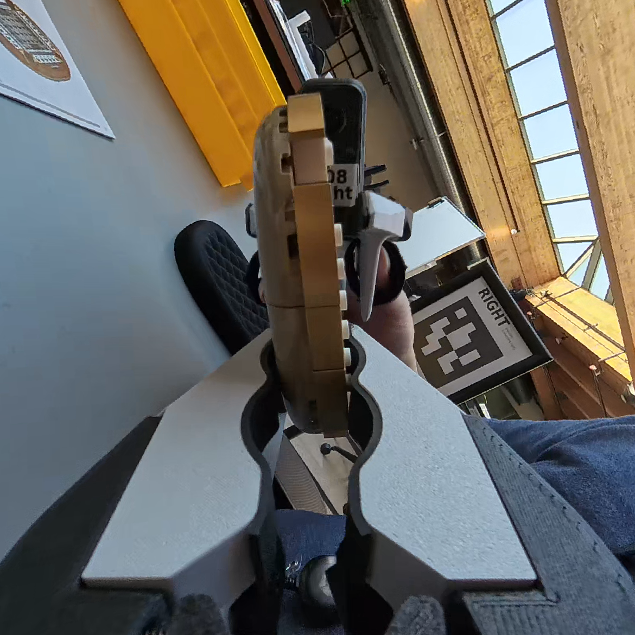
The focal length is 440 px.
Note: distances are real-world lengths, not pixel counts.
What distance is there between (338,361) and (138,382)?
0.161 meters

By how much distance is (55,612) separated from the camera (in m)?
0.055

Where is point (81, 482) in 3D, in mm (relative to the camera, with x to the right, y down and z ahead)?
(-43, 31, 76)

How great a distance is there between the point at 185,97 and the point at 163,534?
552 millimetres

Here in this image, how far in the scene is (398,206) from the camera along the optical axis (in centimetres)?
22.2

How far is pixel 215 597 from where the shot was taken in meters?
0.064

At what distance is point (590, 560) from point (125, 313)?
246mm

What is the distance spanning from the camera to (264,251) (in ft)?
0.356

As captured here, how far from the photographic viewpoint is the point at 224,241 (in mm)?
417

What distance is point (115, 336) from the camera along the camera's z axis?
234 mm

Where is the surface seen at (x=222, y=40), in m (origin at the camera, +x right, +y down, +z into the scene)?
(-0.102, -0.286, 0.504)

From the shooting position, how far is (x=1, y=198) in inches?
8.14

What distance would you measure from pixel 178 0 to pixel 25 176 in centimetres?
36.8

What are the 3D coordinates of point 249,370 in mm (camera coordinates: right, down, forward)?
(-17, 14, 109)

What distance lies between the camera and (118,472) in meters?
0.078

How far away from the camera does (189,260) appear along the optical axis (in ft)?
1.122
